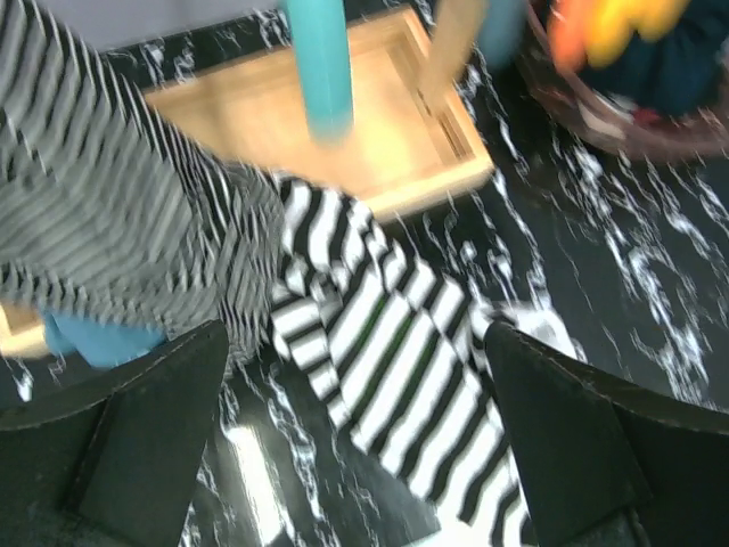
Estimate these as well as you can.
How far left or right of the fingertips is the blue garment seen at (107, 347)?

Left: 0.267 m.

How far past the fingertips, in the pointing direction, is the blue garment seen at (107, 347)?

0.157 m.

